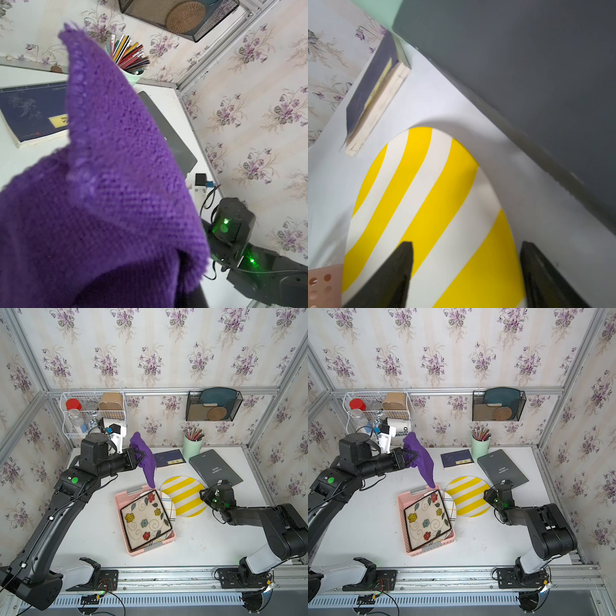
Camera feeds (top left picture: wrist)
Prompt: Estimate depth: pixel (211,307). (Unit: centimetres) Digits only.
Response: 60.1

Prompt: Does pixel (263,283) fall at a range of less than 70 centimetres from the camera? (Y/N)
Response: Y

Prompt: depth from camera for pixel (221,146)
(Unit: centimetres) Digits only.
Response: 89.4

